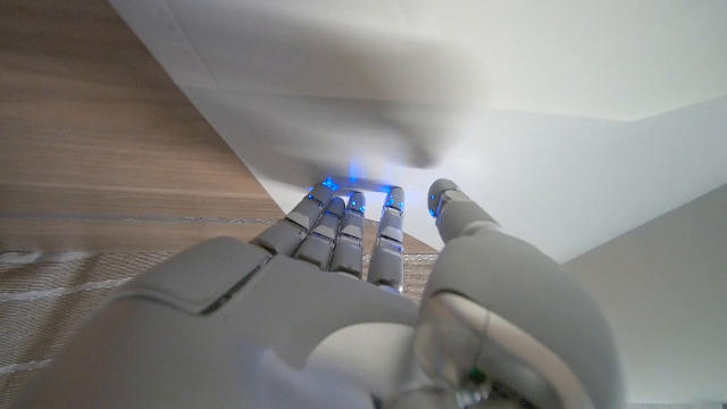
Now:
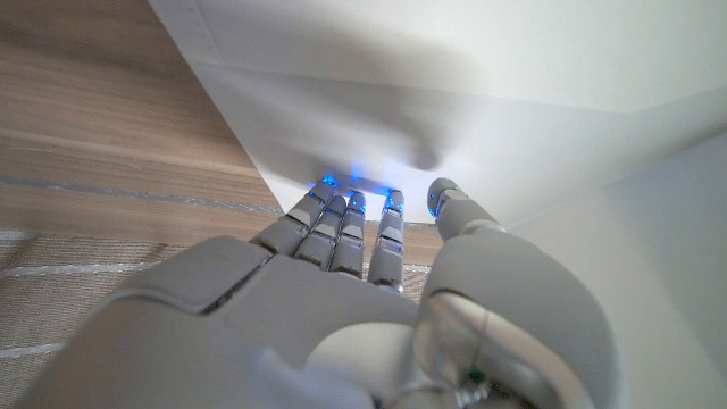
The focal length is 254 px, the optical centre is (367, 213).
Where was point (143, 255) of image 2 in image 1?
hidden
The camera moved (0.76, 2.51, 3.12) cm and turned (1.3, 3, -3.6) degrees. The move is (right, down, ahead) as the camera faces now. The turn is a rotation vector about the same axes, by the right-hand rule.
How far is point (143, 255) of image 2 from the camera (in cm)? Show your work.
In image 1: hidden, so can't triangulate
Estimated depth ≈ 35.2 cm
